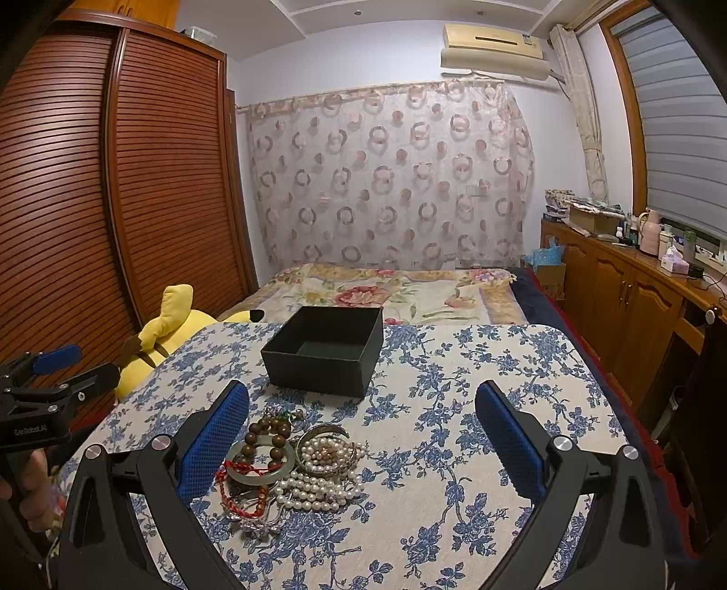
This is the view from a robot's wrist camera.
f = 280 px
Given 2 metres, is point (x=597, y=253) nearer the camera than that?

yes

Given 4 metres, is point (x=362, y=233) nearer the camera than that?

yes

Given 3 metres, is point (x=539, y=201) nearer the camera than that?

yes

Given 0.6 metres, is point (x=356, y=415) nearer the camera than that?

yes

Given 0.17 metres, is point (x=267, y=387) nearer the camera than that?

no

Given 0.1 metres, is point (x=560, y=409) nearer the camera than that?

no

